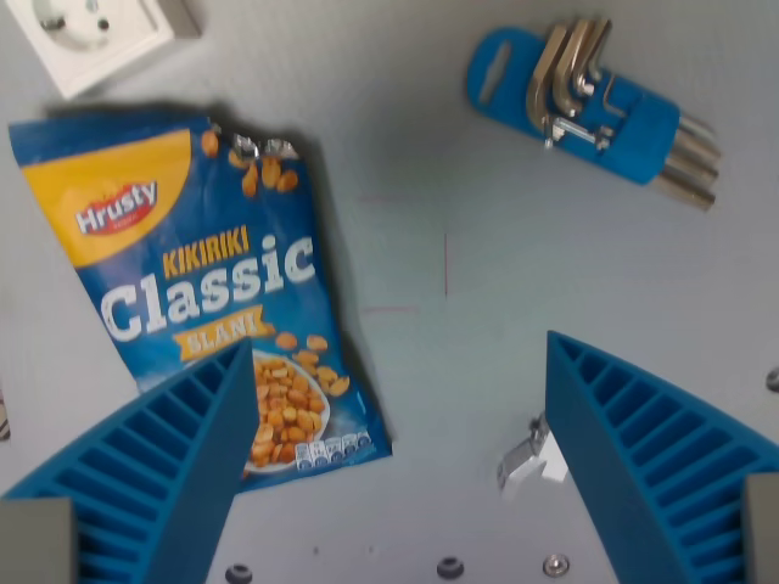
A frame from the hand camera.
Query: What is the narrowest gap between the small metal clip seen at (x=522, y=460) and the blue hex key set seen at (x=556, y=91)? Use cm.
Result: 14.8cm
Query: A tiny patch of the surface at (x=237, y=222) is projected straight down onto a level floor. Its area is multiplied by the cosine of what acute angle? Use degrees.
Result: 9°
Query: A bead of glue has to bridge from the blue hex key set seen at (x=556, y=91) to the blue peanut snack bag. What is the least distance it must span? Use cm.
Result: 9.2cm
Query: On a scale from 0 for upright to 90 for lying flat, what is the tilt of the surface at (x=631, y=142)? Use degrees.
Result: 77°
